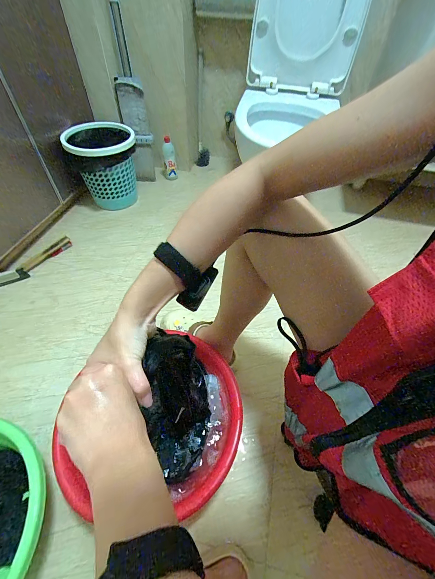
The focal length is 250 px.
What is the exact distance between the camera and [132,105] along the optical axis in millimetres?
1037

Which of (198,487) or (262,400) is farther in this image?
(262,400)

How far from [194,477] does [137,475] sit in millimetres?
367

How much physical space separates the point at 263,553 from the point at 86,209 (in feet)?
4.026

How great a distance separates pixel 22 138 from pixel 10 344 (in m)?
0.655

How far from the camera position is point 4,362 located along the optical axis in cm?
69.0

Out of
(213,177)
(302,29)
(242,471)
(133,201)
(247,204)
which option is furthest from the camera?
(213,177)

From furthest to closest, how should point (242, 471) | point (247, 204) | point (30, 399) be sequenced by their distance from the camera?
1. point (30, 399)
2. point (242, 471)
3. point (247, 204)

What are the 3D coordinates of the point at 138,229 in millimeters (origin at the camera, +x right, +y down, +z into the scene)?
(-327, -249, 1053)

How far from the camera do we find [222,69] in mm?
1140

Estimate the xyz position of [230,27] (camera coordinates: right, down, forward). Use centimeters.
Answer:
(5.2, -105.6, 102.5)

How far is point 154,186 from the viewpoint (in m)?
1.236

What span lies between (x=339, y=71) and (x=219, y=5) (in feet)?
1.682

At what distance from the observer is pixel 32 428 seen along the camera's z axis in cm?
59.7

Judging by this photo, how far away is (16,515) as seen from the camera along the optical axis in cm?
49.2

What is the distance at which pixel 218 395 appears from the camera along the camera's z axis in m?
0.584

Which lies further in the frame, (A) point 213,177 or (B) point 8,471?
(A) point 213,177

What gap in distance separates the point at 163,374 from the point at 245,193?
43.7cm

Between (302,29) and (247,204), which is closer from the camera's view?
(247,204)

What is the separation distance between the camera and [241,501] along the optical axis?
0.539 m

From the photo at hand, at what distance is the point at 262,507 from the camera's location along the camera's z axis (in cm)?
53.5

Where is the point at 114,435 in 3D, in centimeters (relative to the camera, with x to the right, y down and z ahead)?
(-8.7, 12.4, 21.6)

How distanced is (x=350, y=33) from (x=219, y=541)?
142.9 centimetres
